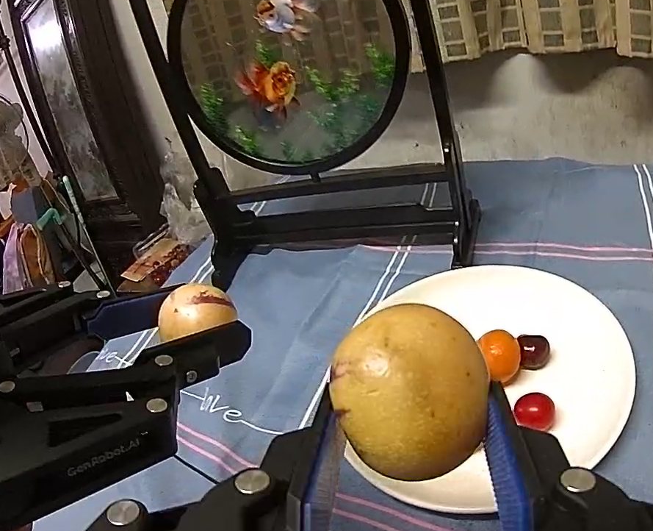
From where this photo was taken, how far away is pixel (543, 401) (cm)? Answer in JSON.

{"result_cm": 29.5}

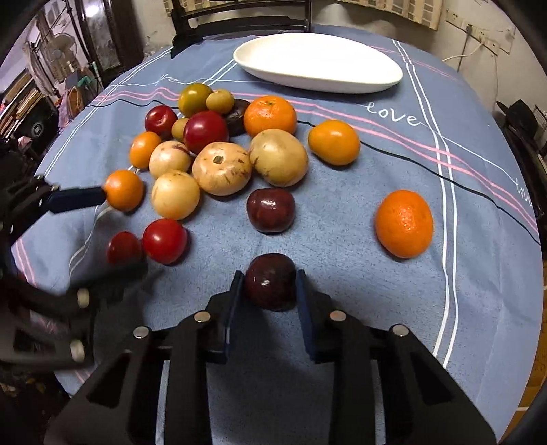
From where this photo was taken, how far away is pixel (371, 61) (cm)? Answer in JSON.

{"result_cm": 24.6}

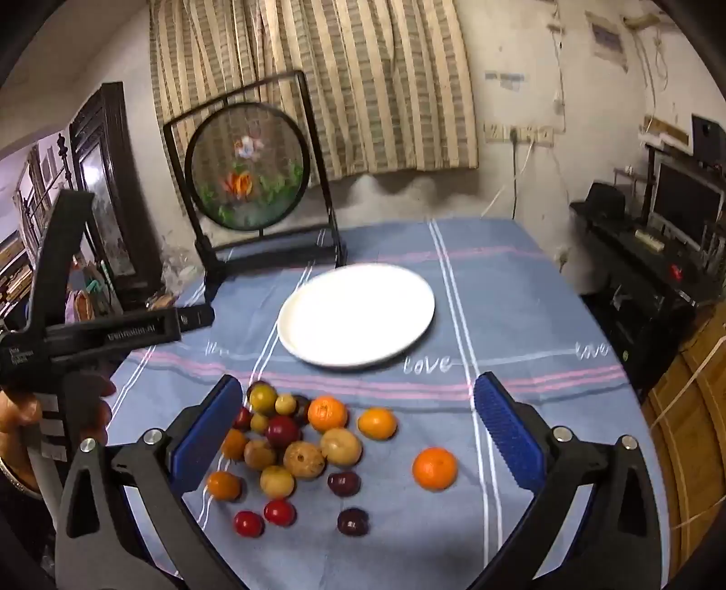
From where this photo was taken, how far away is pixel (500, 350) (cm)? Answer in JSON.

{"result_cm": 35.1}

